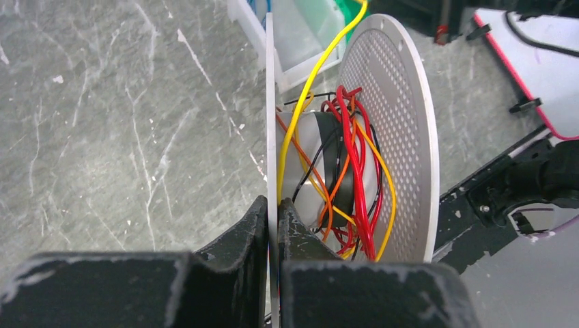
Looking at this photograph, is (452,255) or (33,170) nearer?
(33,170)

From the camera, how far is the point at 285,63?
0.464 meters

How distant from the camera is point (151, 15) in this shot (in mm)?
439

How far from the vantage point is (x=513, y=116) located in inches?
20.82

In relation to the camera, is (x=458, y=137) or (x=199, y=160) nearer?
(x=199, y=160)

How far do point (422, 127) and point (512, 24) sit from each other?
0.536m

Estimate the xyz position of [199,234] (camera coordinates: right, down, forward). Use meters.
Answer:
(-0.127, 0.096, 0.416)

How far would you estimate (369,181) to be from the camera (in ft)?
0.545

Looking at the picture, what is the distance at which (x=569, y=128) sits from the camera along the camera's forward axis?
1.608 feet

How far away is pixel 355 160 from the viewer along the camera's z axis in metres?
0.168

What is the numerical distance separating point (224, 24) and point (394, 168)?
0.409m

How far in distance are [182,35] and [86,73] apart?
0.146 metres

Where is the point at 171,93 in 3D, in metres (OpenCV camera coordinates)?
(-0.173, -0.106, 0.431)

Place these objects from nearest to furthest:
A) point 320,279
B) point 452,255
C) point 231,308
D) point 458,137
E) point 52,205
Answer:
point 320,279
point 231,308
point 52,205
point 452,255
point 458,137

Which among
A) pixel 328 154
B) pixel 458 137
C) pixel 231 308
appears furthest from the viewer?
pixel 458 137

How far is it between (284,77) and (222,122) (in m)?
0.113

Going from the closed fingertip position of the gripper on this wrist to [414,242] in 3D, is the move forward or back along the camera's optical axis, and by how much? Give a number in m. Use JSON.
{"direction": "back", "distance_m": 0.022}

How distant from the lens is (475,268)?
477 millimetres

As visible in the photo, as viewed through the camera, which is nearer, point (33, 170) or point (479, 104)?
point (33, 170)

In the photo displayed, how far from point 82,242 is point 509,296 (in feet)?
2.155

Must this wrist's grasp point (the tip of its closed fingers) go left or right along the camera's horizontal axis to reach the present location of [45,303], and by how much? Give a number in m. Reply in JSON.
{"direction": "left", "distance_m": 0.020}

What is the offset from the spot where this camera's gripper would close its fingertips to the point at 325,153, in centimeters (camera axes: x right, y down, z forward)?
(2.8, -2.5, 2.6)

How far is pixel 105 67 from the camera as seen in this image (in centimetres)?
41.9

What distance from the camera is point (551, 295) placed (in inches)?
19.46

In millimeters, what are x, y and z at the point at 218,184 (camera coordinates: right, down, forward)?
(-101, 27, 428)

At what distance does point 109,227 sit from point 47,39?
279mm

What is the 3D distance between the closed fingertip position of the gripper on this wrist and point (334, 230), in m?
0.043
